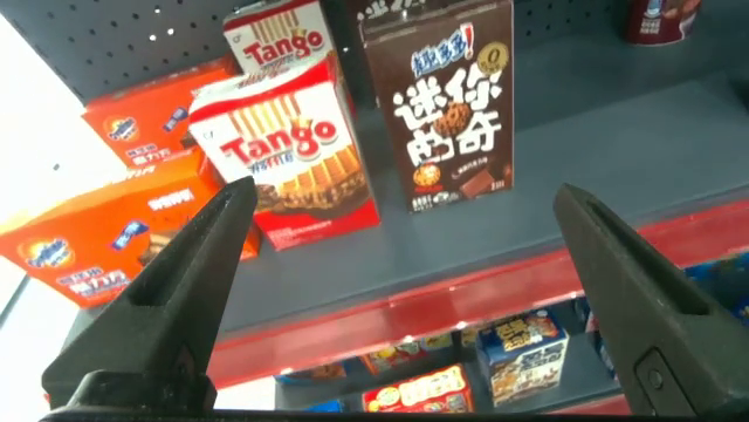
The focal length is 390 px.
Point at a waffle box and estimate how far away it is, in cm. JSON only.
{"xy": [272, 127], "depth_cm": 25.5}
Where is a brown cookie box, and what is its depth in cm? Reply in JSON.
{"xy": [438, 47], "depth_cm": 23.8}
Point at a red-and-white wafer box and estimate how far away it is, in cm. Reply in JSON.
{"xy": [276, 33], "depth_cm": 37.4}
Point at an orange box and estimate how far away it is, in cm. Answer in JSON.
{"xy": [84, 246], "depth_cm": 30.3}
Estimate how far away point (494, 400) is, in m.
0.57
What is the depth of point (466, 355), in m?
0.65
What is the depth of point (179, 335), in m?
0.08
